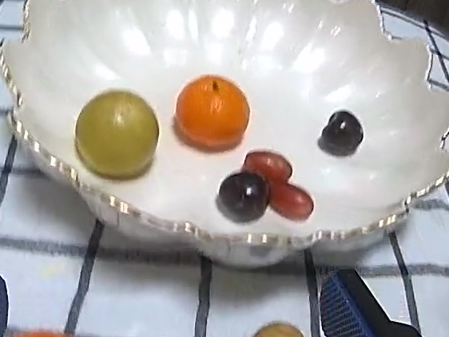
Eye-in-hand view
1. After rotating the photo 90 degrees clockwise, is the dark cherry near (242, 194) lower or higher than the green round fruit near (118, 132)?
lower
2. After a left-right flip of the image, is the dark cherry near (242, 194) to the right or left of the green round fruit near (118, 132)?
left
